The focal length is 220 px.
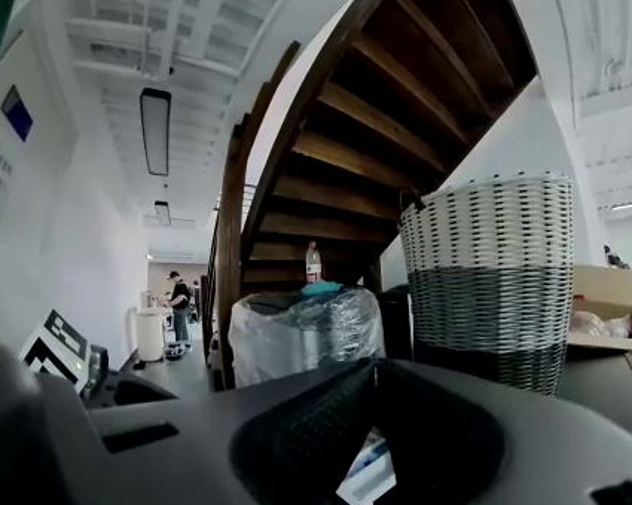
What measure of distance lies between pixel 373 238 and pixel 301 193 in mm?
932

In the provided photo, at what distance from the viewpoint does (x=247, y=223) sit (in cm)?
154.6

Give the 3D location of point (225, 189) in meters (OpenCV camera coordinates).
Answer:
(-0.694, -0.468, 1.686)

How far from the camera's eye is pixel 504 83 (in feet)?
3.261

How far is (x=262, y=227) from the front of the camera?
59.21 inches

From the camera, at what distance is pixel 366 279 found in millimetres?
2495

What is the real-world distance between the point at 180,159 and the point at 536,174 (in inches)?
135.47

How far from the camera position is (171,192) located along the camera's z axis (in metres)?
3.678

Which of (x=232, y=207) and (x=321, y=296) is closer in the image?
(x=321, y=296)

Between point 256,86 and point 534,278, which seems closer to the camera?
point 534,278

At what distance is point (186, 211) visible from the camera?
4.608m

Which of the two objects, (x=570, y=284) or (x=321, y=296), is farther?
(x=321, y=296)

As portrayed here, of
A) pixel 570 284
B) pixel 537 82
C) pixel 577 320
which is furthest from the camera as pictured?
pixel 537 82

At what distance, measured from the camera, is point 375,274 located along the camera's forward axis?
2.416 meters

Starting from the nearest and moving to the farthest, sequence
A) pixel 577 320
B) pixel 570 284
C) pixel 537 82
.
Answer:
1. pixel 570 284
2. pixel 577 320
3. pixel 537 82

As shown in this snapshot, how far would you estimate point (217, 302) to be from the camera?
156.1 cm

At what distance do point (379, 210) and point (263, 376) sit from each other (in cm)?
145.8

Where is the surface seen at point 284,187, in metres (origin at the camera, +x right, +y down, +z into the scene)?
(-0.194, -0.384, 1.349)

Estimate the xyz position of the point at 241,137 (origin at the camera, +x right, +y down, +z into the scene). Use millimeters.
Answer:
(-615, -893, 1696)

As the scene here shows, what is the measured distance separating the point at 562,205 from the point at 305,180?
4.450 ft

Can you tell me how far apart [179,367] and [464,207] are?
4.159 meters

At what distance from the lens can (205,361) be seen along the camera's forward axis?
3357 mm

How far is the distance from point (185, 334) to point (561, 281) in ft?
19.938
